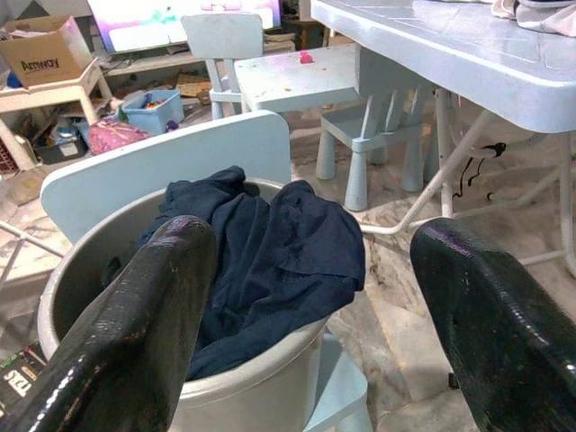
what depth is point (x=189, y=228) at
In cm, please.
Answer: 9.2 cm
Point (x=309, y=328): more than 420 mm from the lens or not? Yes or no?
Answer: no
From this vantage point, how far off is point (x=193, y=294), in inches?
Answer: 3.4 in
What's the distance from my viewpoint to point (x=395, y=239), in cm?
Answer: 121.6 cm
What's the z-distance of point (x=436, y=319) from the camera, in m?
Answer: 0.091 m
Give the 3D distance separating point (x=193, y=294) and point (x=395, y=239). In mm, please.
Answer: 1192 mm
